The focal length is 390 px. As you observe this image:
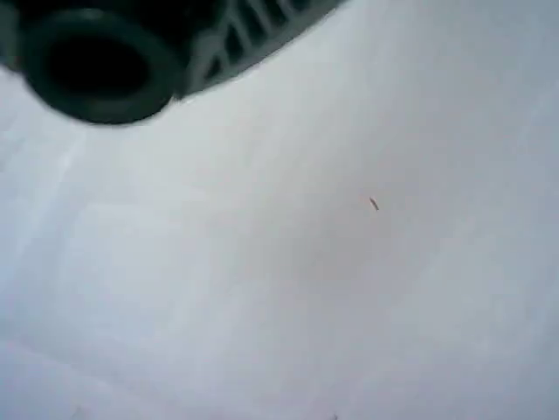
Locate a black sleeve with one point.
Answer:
(96,65)

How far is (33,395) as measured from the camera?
0.282 meters
